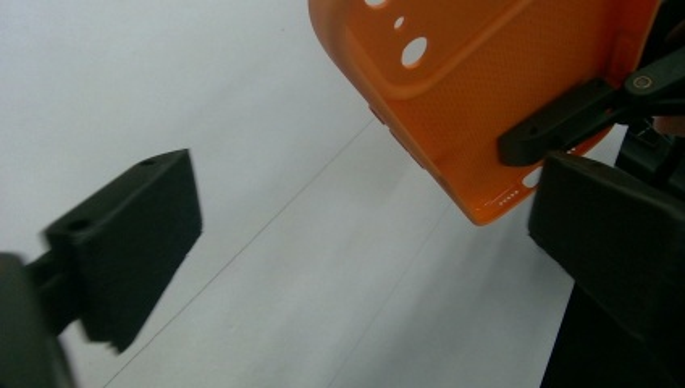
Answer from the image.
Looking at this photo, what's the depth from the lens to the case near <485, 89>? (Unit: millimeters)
113
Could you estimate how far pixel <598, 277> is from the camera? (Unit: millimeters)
71
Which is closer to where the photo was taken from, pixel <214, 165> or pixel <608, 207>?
pixel <608, 207>
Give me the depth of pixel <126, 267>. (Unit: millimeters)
65
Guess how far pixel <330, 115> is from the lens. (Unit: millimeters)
288
